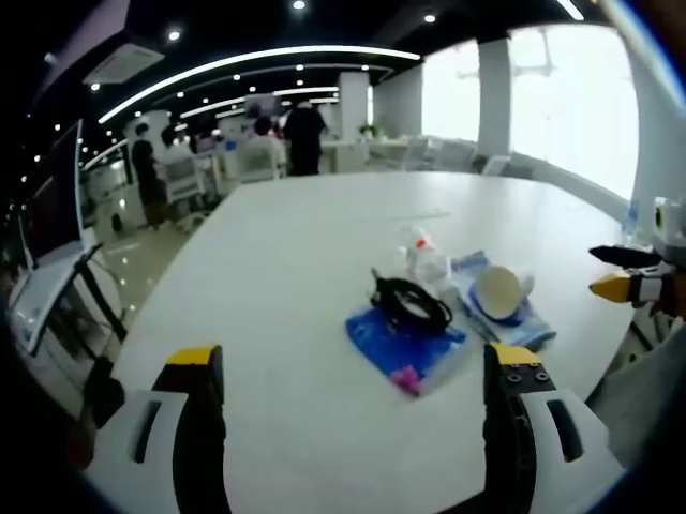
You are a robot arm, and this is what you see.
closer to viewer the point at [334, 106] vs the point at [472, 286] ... the point at [472, 286]
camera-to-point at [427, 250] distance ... 0.34 meters
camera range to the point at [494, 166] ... 1.24 meters
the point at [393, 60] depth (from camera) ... 3.81 meters
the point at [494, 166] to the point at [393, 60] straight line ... 4.59 meters
